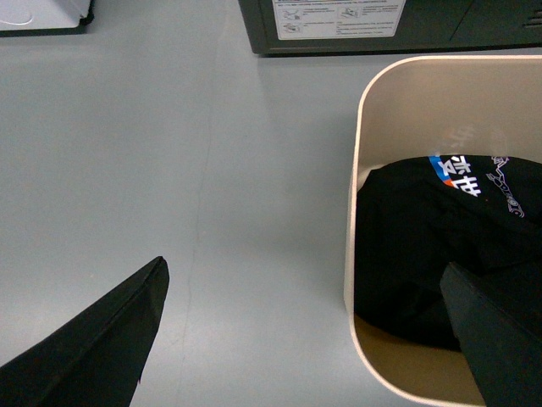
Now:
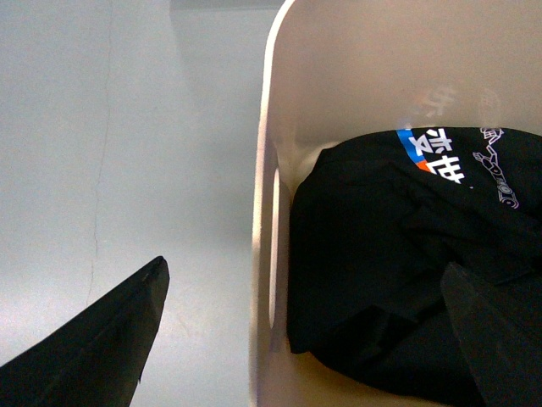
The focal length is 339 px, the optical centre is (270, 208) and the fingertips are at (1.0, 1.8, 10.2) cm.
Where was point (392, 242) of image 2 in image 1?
[425, 237]
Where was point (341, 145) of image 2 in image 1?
[386, 167]
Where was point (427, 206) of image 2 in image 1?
[451, 212]
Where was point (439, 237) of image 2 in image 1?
[460, 234]
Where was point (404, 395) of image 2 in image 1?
[429, 345]
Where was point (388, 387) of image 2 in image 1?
[417, 339]
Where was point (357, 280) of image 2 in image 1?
[398, 262]
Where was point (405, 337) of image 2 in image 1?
[434, 303]
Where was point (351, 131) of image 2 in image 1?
[394, 157]
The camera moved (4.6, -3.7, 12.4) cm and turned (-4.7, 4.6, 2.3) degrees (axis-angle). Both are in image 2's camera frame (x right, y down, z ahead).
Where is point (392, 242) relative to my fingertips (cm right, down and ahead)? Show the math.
Match in image 1: (425, 237)
Lens distortion: small
Corrected for the turn = (425, 237) rotated by (4.7, -4.6, -2.3) degrees = (393, 203)
Parallax in y = 203 - 242 = -39 px
Pixels from centre = 203 - 208 = -5 px
Depth = (focal length × move down - pixels from centre × move ahead) / parallax = (339 × (-3.7) - (-5) × 12.4) / (-39) = (-1254.3 - (-62)) / (-39) = -1192.3 / (-39) = 30.6 cm
Right of the camera = (x - centre x) × depth / focal length = (392 - 270) × 30.6 / 339 = 11.0 cm
Down from the camera = (y - centre y) × depth / focal length = (242 - 208) × 30.6 / 339 = 3.1 cm
Offset = (right, down, depth) - fingertips = (11.0, 3.1, 30.6) - (1.0, 1.8, 10.2) = (10.0, 1.3, 20.4) cm
Between the fingers? no
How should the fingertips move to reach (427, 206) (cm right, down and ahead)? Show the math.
Match in image 1: (451, 212)
Lens distortion: small
Corrected for the turn = (451, 212) rotated by (4.7, -4.6, -2.3) degrees = (417, 178)
Parallax in y = 178 - 206 = -28 px
Pixels from centre = 178 - 208 = -30 px
Depth = (focal length × move down - pixels from centre × move ahead) / parallax = (339 × (-3.7) - (-30) × 12.4) / (-28) = (-1254.3 - (-372)) / (-28) = -882.3 / (-28) = 31.5 cm
Right of the camera = (x - centre x) × depth / focal length = (427 - 270) × 31.5 / 339 = 14.6 cm
Down from the camera = (y - centre y) × depth / focal length = (206 - 208) × 31.5 / 339 = -0.2 cm
Offset = (right, down, depth) - fingertips = (14.6, -0.2, 31.5) - (1.0, 1.8, 10.2) = (13.6, -2.0, 21.3) cm
Between the fingers? no
